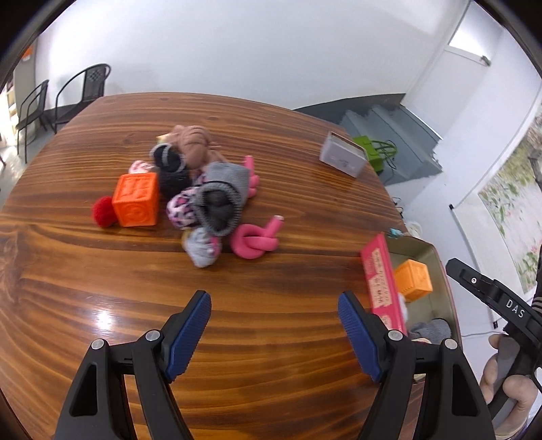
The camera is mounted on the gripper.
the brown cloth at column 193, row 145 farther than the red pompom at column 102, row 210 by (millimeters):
56
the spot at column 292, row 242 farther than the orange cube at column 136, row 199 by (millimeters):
99
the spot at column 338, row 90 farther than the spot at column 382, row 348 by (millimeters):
1400
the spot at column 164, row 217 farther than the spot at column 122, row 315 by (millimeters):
88
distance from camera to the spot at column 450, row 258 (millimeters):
932
